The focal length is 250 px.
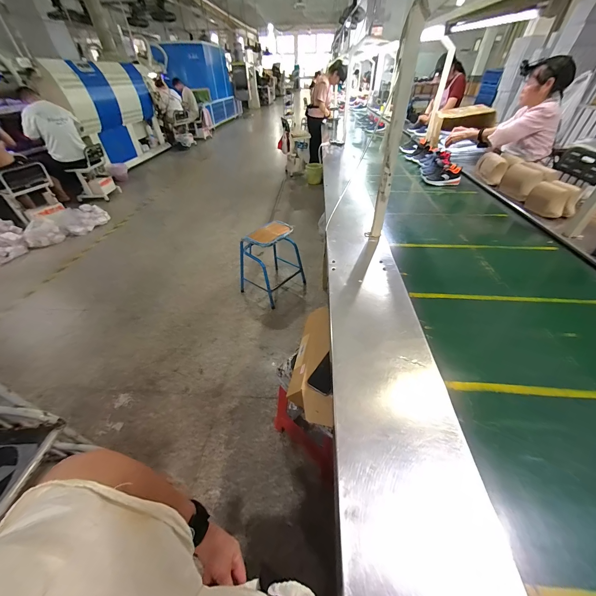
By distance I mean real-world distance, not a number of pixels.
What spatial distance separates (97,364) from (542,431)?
1.83 metres

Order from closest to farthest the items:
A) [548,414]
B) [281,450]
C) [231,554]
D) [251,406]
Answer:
[231,554], [548,414], [281,450], [251,406]

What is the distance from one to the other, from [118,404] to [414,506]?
4.484 feet

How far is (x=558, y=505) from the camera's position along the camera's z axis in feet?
1.51

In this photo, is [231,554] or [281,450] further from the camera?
[281,450]

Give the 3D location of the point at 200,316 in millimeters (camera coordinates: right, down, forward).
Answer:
(-664, 129, 1714)

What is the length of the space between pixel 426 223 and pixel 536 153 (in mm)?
1047

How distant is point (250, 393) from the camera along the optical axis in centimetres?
129.2

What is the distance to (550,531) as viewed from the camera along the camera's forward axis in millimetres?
439

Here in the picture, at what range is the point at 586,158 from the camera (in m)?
1.61

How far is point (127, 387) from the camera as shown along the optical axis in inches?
51.60

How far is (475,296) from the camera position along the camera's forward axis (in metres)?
0.84

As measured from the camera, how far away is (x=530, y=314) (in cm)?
79.0

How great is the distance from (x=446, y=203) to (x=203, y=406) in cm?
192.9

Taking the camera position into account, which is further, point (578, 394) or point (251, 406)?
point (251, 406)

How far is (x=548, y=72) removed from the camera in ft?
4.39

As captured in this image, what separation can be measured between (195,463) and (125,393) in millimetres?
548

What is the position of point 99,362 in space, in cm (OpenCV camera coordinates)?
(-110.2, 35.8, 138.8)

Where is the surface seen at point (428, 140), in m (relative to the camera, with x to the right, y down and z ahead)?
(1.126, -1.356, 2.163)

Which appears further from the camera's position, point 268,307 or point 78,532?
point 268,307

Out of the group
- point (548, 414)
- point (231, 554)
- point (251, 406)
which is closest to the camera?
point (231, 554)

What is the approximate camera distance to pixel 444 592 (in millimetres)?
369

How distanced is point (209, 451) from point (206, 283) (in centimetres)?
124.9
